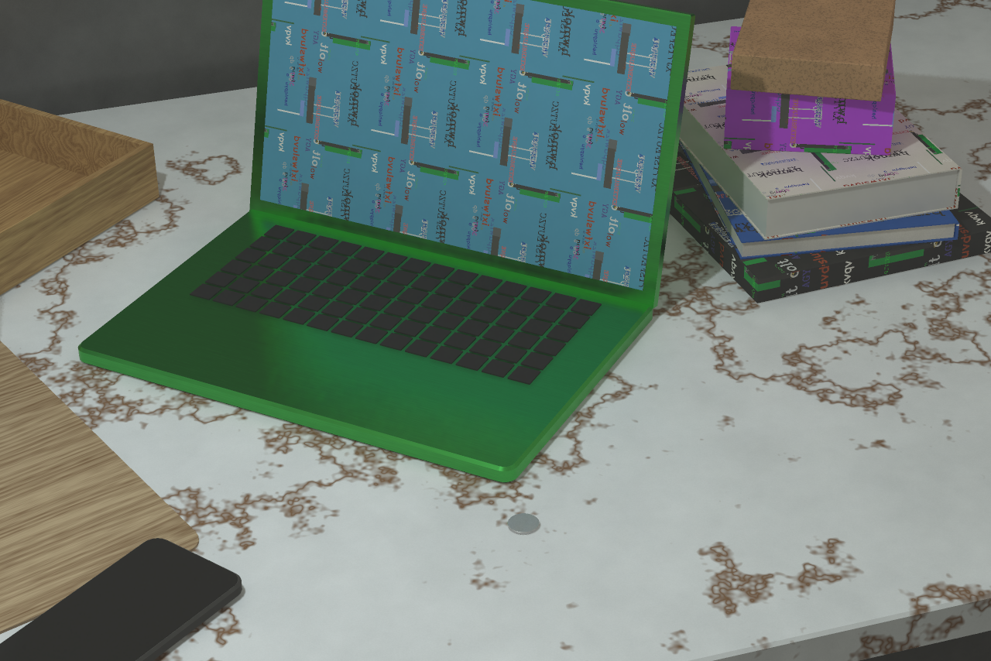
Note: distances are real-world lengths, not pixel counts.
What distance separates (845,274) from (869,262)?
2.0 cm

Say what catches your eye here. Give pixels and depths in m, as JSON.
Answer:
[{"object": "box", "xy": [814, 48], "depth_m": 1.434}]

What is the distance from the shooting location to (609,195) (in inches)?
54.57

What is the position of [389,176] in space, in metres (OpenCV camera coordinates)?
(-0.076, -0.110, 1.460)

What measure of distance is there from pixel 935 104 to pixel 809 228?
0.31m

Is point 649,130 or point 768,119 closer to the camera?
point 649,130

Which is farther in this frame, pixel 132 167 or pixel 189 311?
pixel 132 167

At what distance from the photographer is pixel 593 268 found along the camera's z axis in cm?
140.5

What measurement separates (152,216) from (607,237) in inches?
14.40

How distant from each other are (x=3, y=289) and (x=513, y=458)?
0.42 meters

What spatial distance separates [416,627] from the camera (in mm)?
1125

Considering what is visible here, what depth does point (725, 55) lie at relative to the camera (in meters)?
1.77

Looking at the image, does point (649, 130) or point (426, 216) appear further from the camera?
point (426, 216)

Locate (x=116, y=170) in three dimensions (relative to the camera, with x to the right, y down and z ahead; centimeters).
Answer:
(-28.1, -11.8, 151.0)

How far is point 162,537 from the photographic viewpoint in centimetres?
119.5

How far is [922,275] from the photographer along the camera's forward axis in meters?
1.45

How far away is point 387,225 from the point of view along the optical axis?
1.47 meters

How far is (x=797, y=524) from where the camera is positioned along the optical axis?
119.9 centimetres
